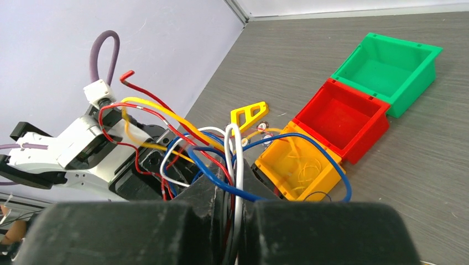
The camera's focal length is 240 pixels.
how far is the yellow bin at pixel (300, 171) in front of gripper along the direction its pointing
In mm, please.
192 millimeters along the approach axis.
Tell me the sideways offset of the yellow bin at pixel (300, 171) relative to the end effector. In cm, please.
Close to 14.7 centimeters to the right.
